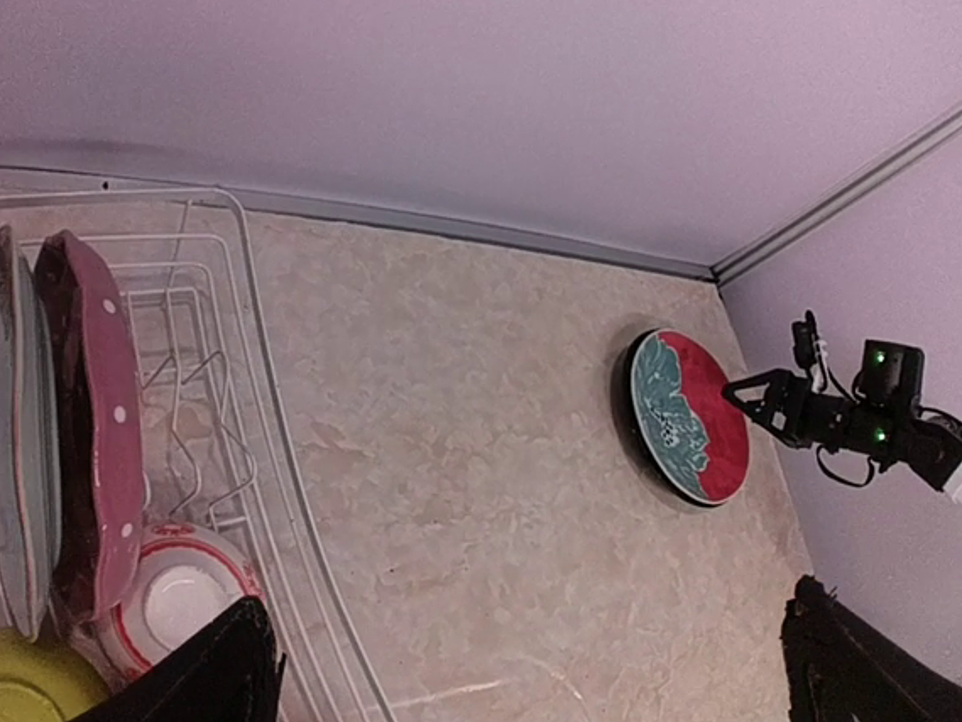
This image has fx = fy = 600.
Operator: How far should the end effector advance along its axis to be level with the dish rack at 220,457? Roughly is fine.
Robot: It's 24 cm.
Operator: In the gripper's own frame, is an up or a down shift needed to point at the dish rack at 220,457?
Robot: It's down in the gripper's frame.
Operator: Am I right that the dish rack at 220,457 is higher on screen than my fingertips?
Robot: Yes.
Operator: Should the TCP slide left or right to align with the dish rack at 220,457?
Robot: Going by the photo, left.
